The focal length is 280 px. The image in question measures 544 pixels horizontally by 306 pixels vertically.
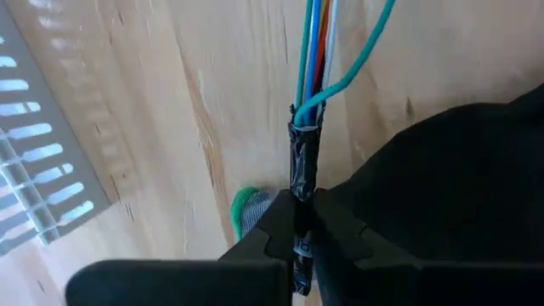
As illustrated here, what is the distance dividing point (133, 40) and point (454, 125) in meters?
0.175

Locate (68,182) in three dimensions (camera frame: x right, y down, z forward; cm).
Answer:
(-13.4, 1.8, 17.7)

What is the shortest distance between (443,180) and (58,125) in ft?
0.750

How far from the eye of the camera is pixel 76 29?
6.40 inches

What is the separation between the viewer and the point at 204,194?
0.592 feet

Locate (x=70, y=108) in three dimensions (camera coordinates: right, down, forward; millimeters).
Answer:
(-135, -31, 180)

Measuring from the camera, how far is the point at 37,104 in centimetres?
17.1

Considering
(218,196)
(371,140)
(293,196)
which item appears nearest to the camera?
(293,196)

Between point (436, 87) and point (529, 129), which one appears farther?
point (436, 87)

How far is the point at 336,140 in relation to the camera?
15.5 cm

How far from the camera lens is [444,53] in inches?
5.21

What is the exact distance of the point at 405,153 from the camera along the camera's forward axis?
131mm

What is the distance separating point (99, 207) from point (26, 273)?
0.124m

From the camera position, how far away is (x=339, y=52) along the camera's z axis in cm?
14.0

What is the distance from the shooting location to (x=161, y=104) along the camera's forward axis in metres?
0.167

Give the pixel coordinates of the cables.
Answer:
(303, 161)

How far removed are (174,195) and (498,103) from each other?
19.2 cm

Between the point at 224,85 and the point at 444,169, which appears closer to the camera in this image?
the point at 444,169
